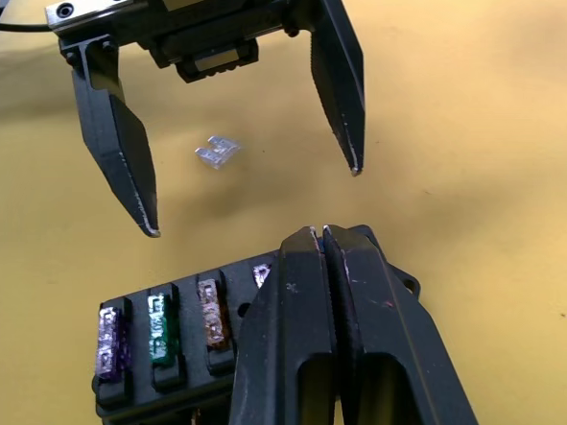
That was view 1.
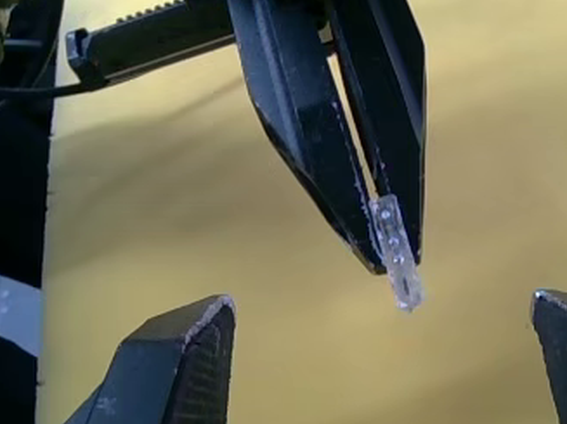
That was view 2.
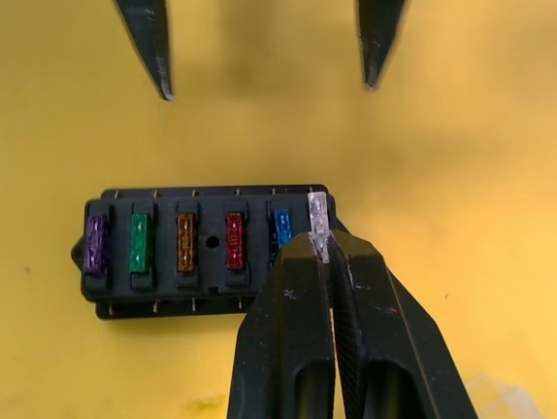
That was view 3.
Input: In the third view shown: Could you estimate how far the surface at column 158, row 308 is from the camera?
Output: ~5.5 in
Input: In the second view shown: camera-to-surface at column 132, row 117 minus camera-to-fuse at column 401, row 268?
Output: ~10.5 in
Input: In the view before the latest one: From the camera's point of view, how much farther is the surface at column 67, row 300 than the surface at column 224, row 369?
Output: ~9.0 in
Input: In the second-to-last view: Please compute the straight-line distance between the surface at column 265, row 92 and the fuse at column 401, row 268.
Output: ~1.7 in
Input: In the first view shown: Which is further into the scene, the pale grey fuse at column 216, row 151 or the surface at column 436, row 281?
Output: the pale grey fuse at column 216, row 151
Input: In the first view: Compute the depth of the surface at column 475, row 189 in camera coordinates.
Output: ~6.0 in
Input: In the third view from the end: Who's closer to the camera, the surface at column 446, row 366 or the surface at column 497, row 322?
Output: the surface at column 446, row 366
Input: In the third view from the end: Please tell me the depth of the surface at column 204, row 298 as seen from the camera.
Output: ~4.5 in
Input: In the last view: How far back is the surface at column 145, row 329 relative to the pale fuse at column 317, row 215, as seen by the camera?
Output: ~1.5 in
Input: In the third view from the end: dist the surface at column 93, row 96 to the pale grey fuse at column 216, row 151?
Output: ~2.8 in
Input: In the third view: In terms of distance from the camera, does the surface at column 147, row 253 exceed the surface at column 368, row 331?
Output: yes
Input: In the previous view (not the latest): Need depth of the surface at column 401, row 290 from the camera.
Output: ~4.5 in
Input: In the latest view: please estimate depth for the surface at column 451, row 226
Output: ~6.3 in
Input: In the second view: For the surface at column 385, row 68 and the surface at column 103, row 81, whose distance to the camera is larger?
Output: the surface at column 103, row 81
